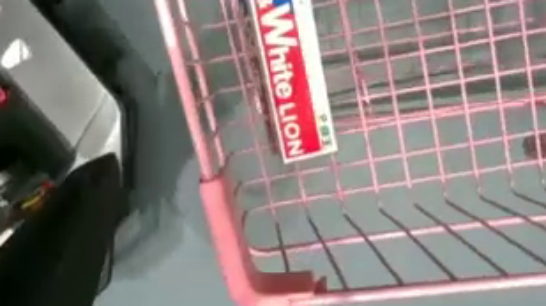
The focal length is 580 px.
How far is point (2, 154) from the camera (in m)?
0.851
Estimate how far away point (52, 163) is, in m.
0.835
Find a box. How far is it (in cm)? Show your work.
Location: (273, 20)
Opposite edges: (253, 20), (311, 9)
Apparent span = √((311 − 253)² + (20 − 9)²) = 59 px
Actual span ≈ 3.6 cm
Distance from the camera = focal length × actual span ÷ apparent span = 580 × 3.6 ÷ 59 = 35.4 cm
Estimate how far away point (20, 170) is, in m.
0.860
